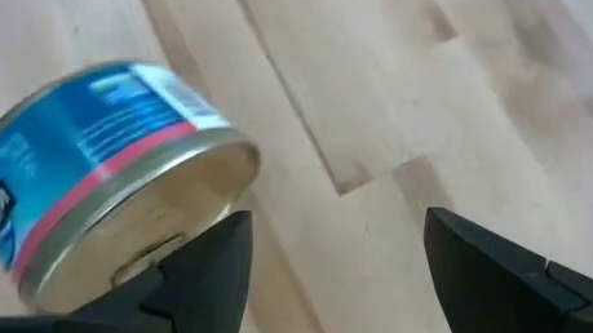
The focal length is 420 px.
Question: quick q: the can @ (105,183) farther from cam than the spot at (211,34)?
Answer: no

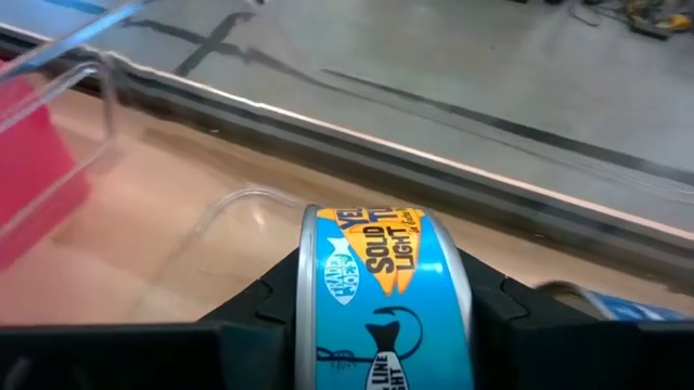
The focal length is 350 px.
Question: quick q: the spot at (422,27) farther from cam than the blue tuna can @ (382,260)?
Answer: yes

